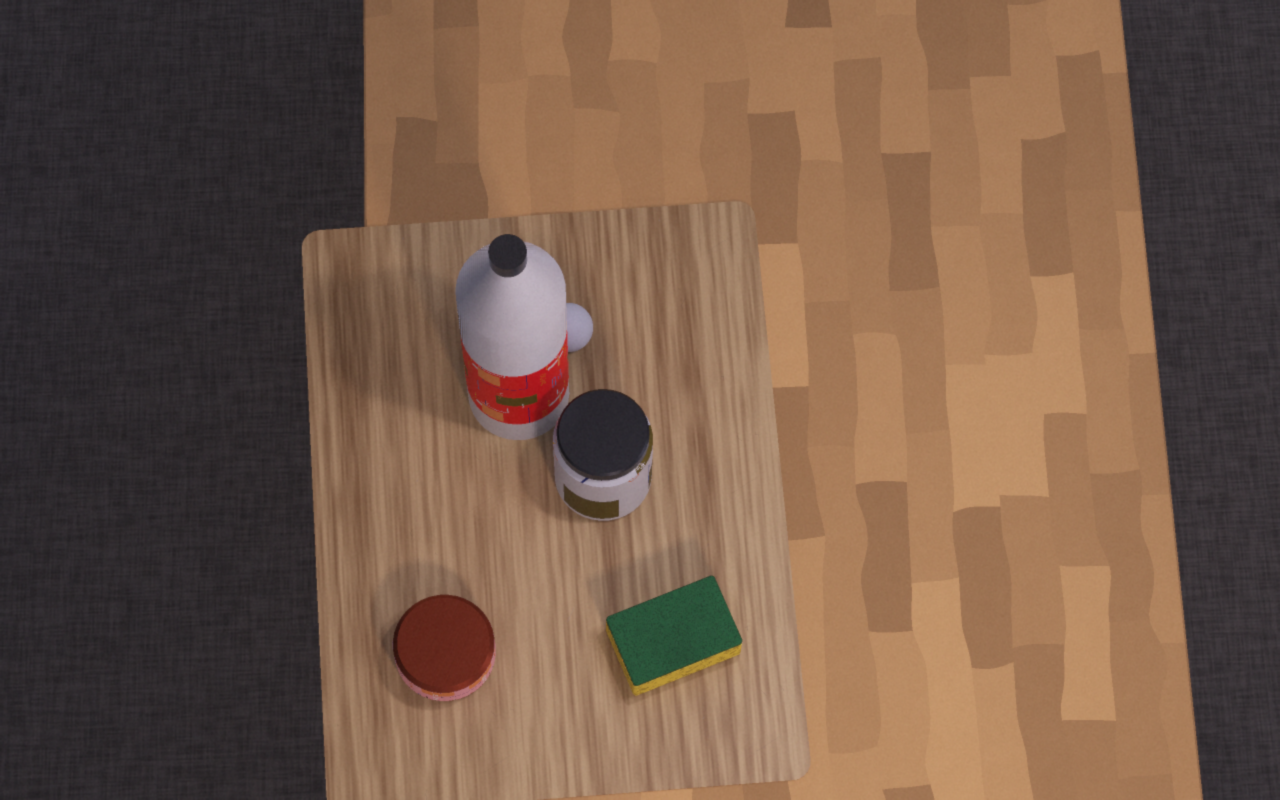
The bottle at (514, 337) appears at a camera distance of 7.8 ft.
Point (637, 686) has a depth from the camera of 8.2 ft.
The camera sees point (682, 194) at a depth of 8.8 ft.
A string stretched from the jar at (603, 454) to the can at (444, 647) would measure 0.7 ft.
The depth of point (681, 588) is 8.3 ft.
